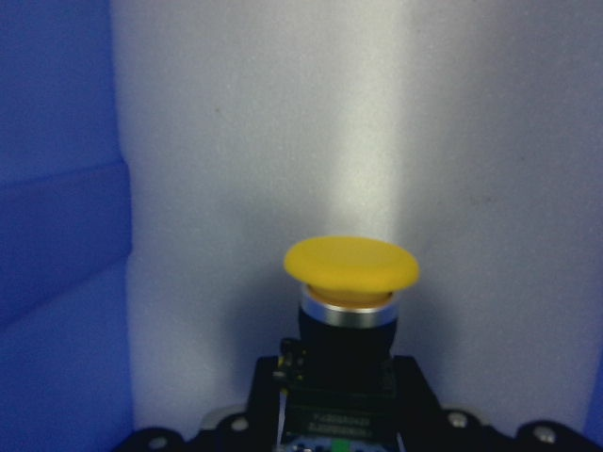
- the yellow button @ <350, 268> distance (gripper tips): 2 inches
